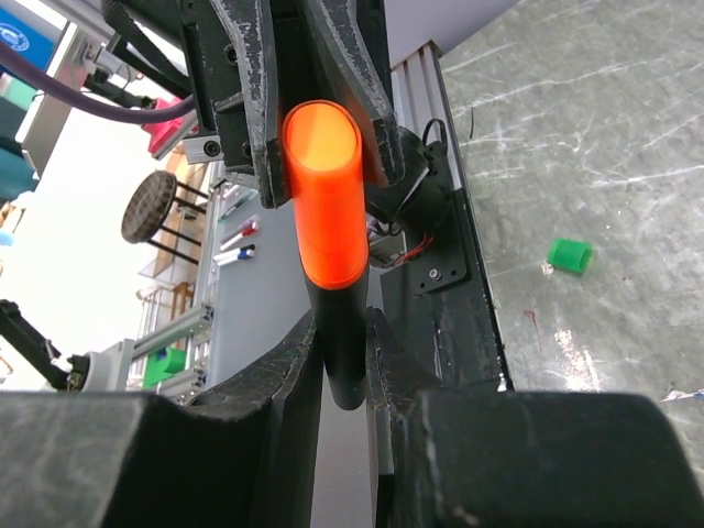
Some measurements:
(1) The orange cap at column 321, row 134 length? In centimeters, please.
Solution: Approx. 4.1cm.
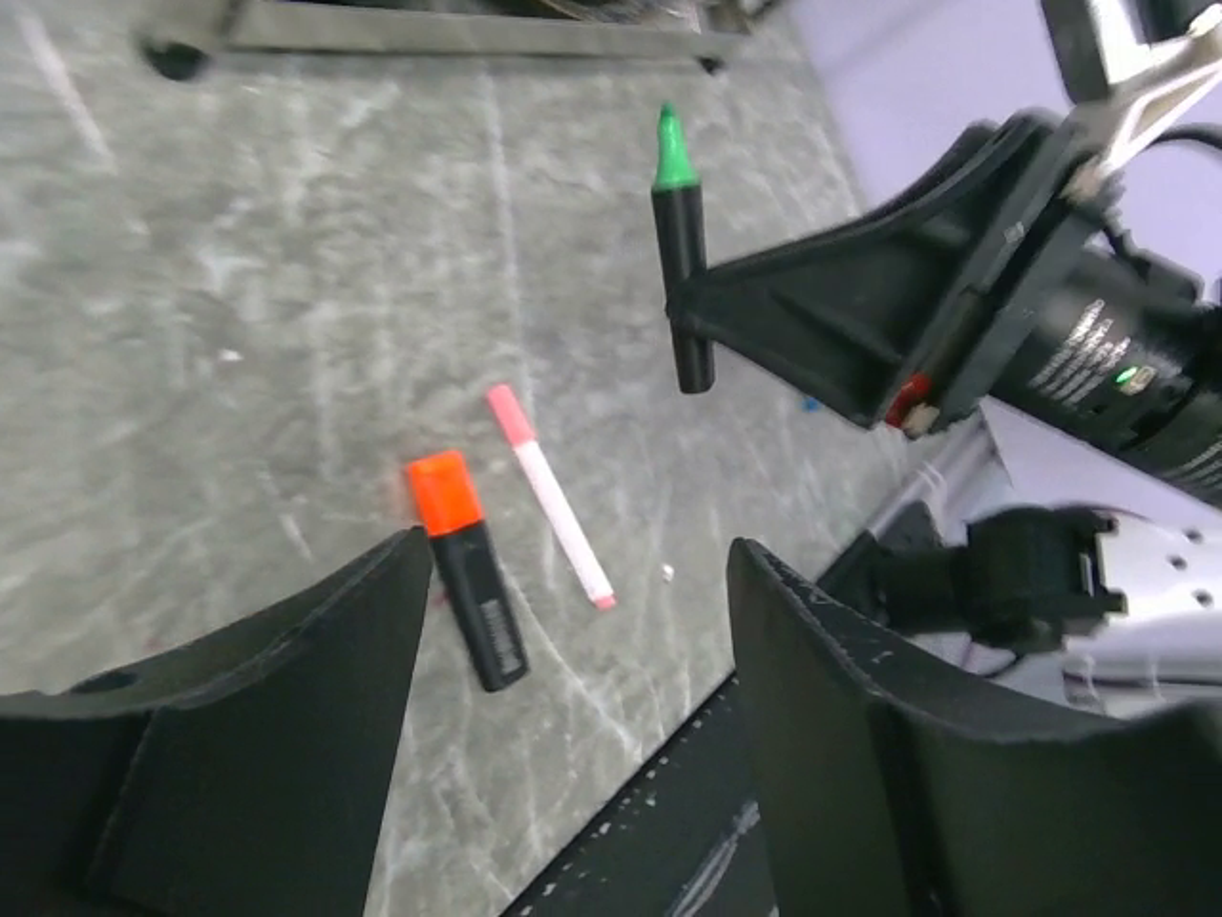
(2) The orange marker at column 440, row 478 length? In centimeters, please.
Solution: Approx. 10.4cm.
